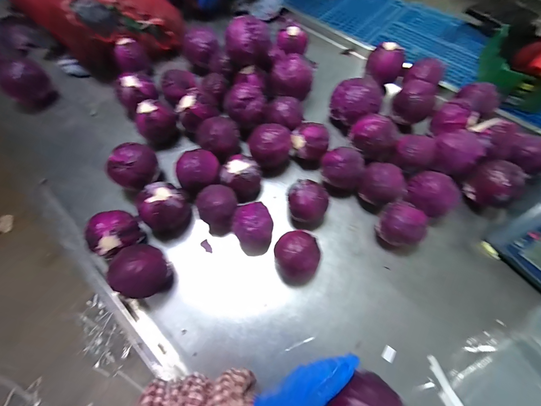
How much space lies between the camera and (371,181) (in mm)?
543

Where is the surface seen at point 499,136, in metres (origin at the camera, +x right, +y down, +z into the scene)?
(0.581, -0.169, 0.582)

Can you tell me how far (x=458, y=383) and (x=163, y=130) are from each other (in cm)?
88.6

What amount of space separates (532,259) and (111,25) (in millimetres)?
1309

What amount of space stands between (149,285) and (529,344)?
0.762 meters

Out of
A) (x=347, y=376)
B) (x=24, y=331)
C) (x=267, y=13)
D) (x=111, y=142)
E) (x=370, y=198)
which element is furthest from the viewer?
(x=24, y=331)

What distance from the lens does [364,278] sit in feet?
1.732

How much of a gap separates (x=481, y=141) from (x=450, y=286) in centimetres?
35.9

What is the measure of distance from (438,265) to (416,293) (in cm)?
8.8

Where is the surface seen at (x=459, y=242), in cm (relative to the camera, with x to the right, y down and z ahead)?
(46.1, 9.7, 56.1)

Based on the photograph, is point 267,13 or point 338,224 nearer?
point 338,224

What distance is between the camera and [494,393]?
0.437 metres

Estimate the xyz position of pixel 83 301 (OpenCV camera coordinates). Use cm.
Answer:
(-98.2, 51.6, 120.8)

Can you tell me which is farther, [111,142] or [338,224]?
[111,142]

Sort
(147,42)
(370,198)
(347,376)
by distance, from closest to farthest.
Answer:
(347,376), (370,198), (147,42)

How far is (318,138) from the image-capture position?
0.594m

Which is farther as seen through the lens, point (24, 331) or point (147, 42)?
point (24, 331)

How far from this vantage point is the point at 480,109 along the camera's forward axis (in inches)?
26.24

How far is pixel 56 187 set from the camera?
649mm

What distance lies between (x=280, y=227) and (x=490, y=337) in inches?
19.52

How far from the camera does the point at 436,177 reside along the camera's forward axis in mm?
534

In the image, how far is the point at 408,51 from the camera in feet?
6.592

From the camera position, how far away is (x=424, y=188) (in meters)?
0.527
